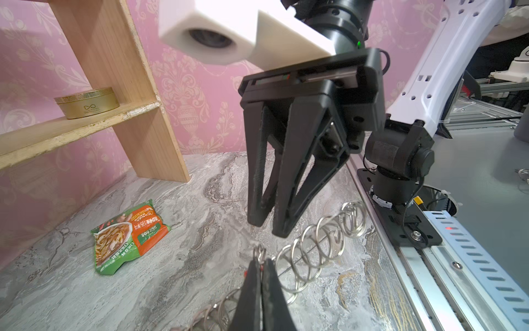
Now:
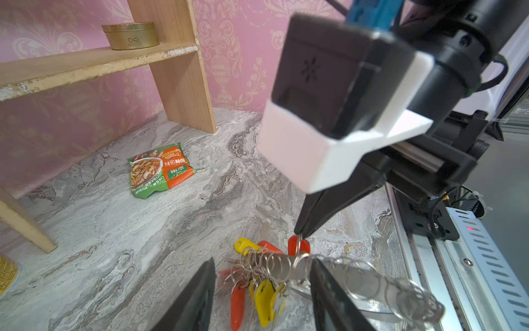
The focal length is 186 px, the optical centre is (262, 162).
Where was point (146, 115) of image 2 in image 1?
[113, 177]
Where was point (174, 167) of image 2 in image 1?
[145, 229]
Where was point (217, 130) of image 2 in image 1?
[191, 178]
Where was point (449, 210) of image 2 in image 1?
[426, 213]
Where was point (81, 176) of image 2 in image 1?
[33, 263]
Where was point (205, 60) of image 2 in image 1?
[171, 112]
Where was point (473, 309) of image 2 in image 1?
[477, 318]
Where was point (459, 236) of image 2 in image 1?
[442, 239]
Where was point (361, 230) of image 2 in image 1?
[351, 255]
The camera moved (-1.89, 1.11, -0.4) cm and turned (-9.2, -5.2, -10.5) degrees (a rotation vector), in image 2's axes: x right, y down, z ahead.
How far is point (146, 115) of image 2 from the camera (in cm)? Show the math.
Same point in image 1: (113, 177)
Lens distortion: small
Corrected for the turn = (113, 177) rotated by (9.2, 5.2, 10.5) degrees = (140, 123)
Parallax in y = 123 - 115 = 8 px, too small to triangulate
Estimated depth: about 66.2 cm
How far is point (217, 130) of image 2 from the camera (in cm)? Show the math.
Same point in image 1: (191, 178)
Lens distortion: small
Corrected for the turn = (191, 178) rotated by (9.2, 5.2, 10.5) degrees = (210, 137)
Parallax in x = 210 - 217 = -7 px, too small to triangulate
Estimated depth: about 56.0 cm
